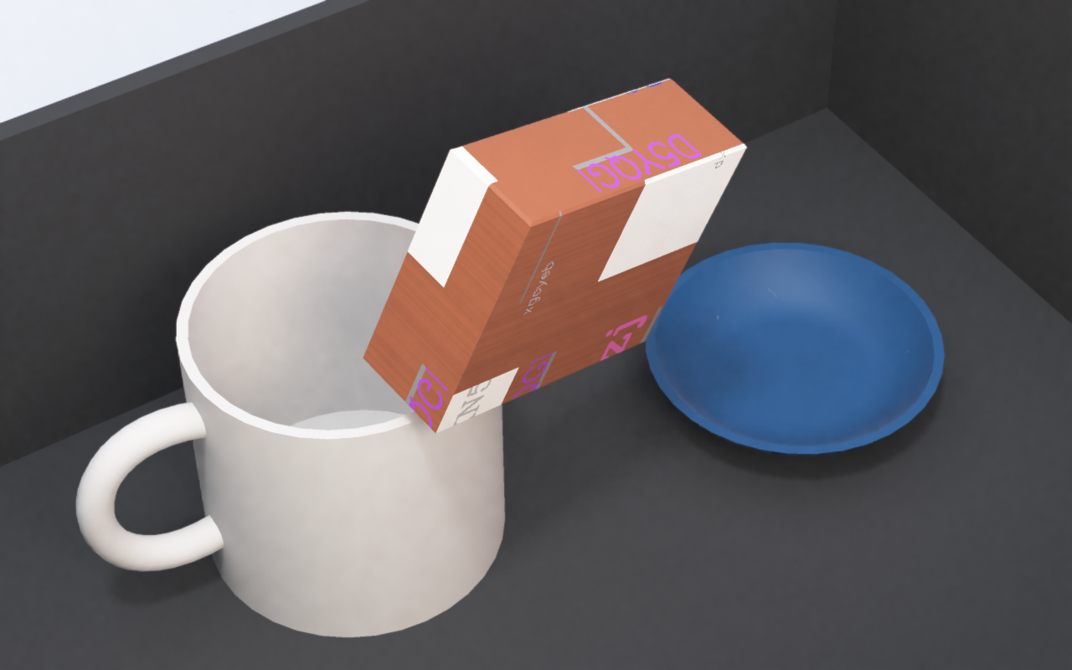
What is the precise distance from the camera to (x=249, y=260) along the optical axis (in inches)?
25.99

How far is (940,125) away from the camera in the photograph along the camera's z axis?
2.516 feet

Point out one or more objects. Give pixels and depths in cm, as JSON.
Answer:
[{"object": "bowl", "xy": [796, 349], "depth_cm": 73.4}, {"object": "box", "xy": [549, 249], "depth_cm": 56.5}]

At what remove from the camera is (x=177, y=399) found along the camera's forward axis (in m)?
0.73

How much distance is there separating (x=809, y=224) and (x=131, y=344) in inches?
8.88

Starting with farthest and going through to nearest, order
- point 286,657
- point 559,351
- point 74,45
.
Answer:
point 74,45
point 286,657
point 559,351

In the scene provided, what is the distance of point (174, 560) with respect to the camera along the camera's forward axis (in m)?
0.66

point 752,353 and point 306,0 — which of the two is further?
point 306,0

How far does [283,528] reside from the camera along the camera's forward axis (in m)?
0.63

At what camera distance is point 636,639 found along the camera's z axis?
2.168 feet

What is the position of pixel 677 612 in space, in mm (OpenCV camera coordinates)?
(39, 78, 667)

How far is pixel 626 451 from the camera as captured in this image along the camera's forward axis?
0.71 metres

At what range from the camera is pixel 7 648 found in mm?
660

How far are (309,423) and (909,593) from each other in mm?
184

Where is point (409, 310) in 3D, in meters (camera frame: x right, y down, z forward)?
(-0.031, -0.006, 0.586)

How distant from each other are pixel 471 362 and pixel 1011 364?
0.23 metres

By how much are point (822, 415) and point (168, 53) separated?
286 mm

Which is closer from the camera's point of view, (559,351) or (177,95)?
(559,351)
